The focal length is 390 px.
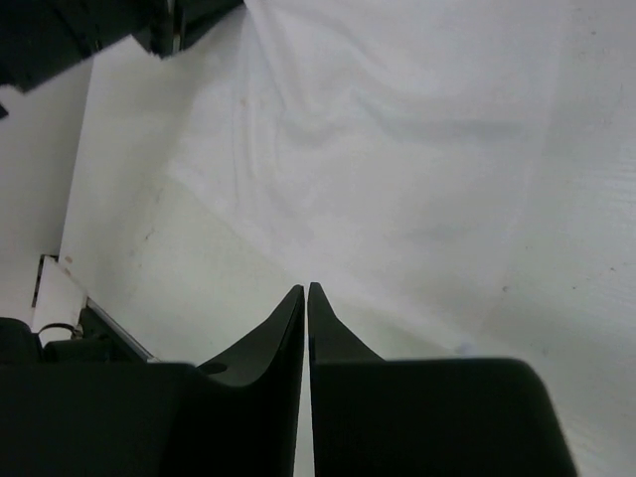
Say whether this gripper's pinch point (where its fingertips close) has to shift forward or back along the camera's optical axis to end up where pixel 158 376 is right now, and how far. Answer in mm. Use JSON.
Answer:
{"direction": "back", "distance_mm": 116}

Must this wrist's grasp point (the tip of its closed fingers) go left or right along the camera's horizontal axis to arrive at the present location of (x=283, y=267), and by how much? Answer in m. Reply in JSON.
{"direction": "left", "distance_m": 0.022}

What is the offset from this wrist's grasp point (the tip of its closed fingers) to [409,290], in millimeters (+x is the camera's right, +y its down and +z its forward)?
(58, 9, 81)

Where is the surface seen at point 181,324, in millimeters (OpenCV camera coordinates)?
(-136, 81, 384)

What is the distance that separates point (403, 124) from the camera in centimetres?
24.1

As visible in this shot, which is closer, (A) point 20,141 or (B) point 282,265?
(B) point 282,265

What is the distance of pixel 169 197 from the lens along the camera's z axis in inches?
16.44

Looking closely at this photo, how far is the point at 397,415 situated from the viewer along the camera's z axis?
31mm

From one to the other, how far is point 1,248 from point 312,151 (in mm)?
611

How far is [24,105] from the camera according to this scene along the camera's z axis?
1.958 feet

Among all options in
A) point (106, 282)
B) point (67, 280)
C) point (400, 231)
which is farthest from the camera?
point (67, 280)

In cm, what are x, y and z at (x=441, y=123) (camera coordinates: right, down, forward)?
(7.0, -6.8, 22.5)

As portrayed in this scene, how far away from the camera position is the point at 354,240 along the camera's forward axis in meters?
0.259

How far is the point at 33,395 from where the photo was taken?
3.3cm

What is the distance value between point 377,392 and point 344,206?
0.237m

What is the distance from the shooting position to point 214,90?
1.239 ft

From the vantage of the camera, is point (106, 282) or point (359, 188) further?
point (106, 282)

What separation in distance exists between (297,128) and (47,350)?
0.365 metres

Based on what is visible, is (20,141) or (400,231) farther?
(20,141)

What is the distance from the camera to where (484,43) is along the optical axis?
212 mm

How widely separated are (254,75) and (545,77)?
0.764 ft

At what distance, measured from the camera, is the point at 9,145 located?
0.595 m

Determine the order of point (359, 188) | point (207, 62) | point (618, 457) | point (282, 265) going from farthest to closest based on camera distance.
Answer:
point (207, 62) → point (282, 265) → point (359, 188) → point (618, 457)

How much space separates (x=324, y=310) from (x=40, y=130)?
70.4 centimetres

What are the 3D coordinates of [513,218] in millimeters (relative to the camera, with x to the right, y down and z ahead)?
(98, -12, 196)

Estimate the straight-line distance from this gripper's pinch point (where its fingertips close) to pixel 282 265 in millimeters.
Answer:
152

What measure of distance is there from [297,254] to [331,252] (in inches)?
1.27
